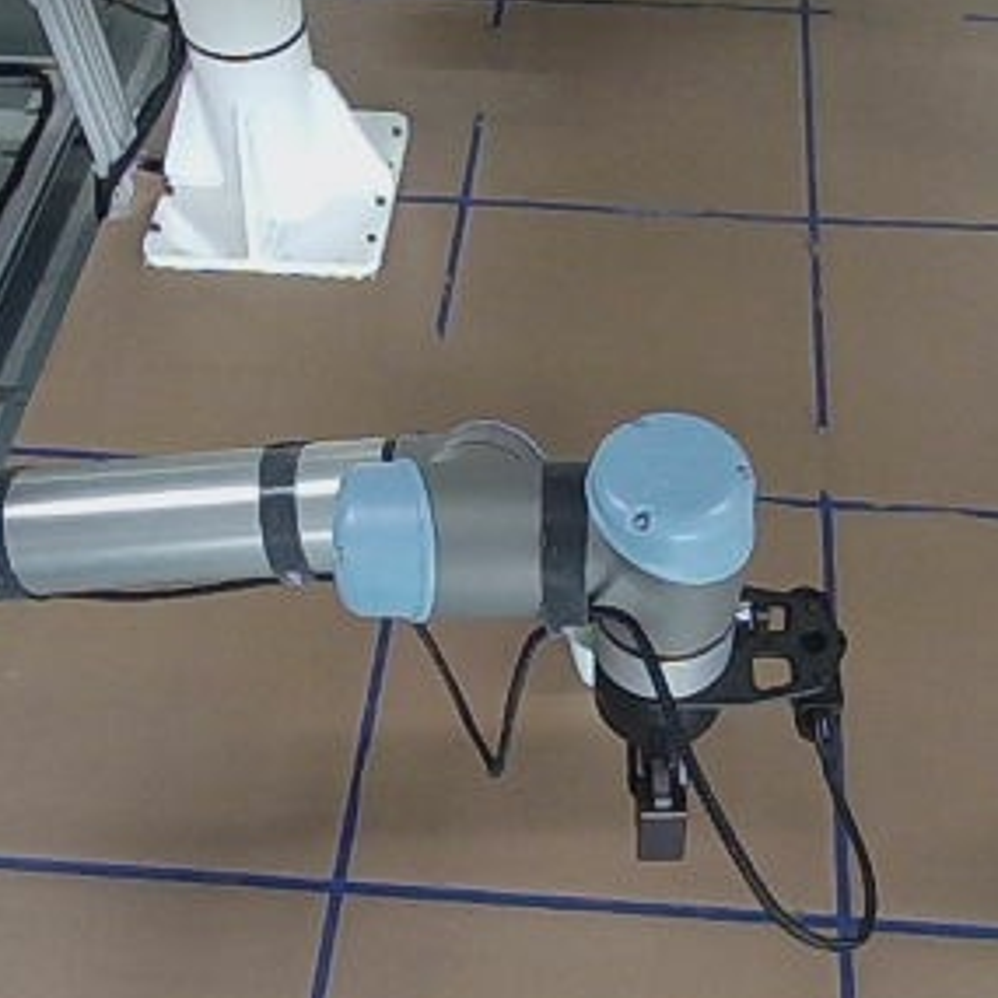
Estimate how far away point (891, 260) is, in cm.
142.6
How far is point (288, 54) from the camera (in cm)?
129.8
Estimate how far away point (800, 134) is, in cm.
155.1
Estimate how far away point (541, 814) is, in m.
1.057
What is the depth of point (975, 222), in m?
1.458
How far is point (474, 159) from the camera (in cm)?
151.4
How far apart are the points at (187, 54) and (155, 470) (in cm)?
77.4
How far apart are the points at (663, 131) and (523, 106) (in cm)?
17.3
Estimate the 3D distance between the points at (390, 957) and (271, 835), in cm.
14.2
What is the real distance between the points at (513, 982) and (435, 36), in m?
1.189
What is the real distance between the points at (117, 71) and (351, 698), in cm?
75.0
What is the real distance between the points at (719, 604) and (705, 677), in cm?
7.0
